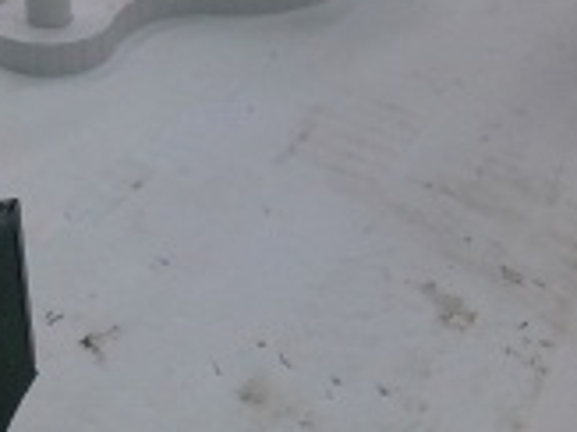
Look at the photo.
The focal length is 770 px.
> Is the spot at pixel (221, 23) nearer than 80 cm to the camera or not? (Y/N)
Y
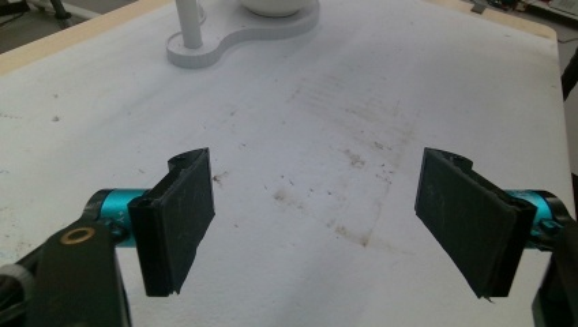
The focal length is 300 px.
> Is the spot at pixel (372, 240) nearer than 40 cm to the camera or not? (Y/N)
Y
